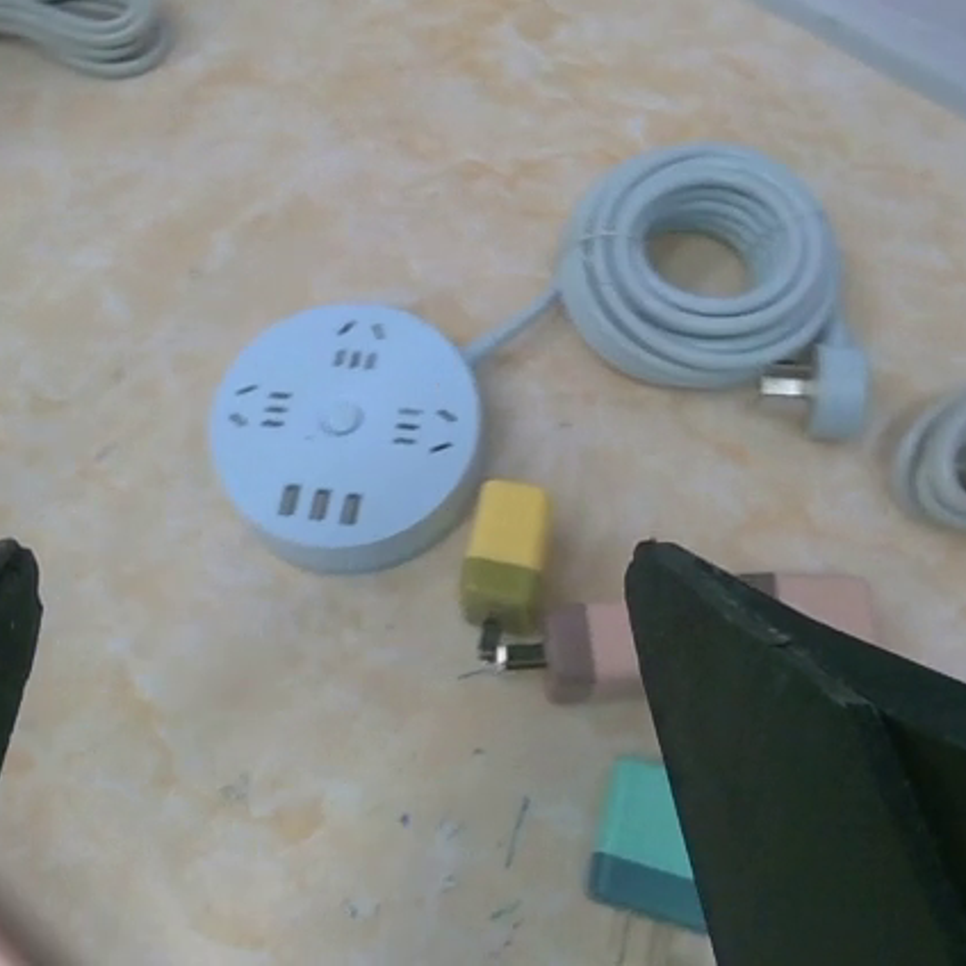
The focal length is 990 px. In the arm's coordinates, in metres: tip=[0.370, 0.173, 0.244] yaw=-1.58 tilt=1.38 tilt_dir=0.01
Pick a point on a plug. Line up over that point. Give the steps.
Plug: at (825, 374)
Going straight down, the gripper lands at: (419, 799)
Offset right in the picture ≈ 0.158 m
Offset up in the picture ≈ 0.139 m
Picture right, in the arm's axes = (cos(yaw), sin(yaw)) = (cos(-1.58), sin(-1.58)) = (-0.009, -1.000)
Picture up, in the arm's axes = (-sin(yaw), cos(yaw)) = (1.000, -0.009)
Move = offset right × picture right + offset up × picture up = 0.158 × (-0.009, -1.000) + 0.139 × (1.000, -0.009) = (0.138, -0.159) m
New position = tip + move = (0.370, 0.173) + (0.138, -0.159) = (0.508, 0.014) m
Length of the move = √(0.138² + (-0.159)²) = 0.211 m
Already lined up (within 0.02 m)? 0.211 ≥ 0.02, so no
